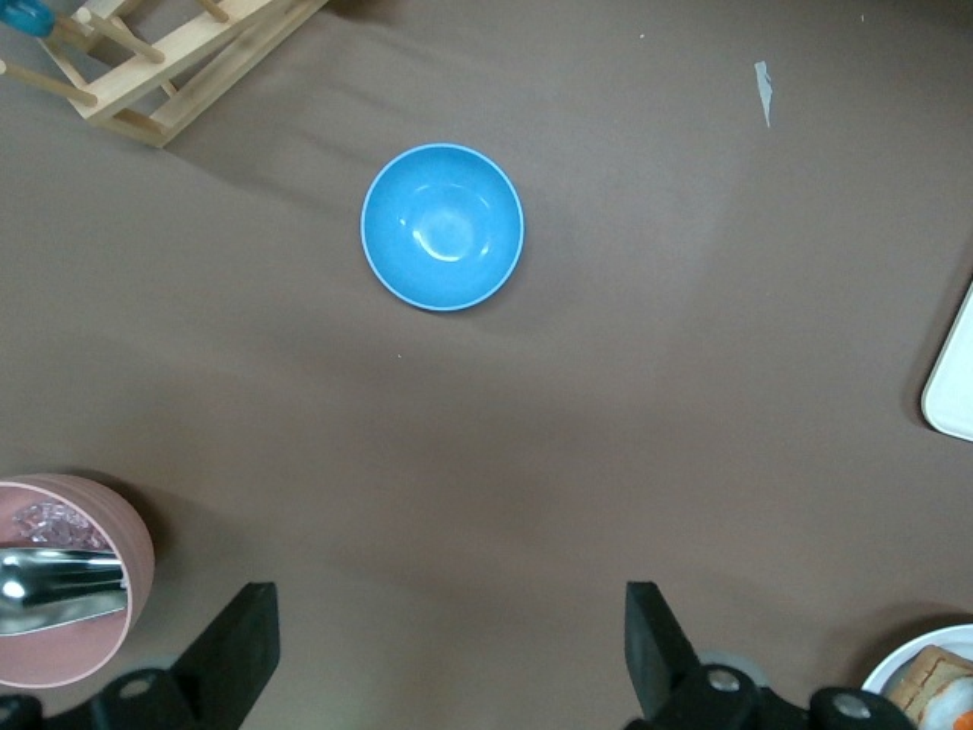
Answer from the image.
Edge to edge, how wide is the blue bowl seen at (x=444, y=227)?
~0.136 m.

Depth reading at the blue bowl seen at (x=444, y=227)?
~0.519 m.

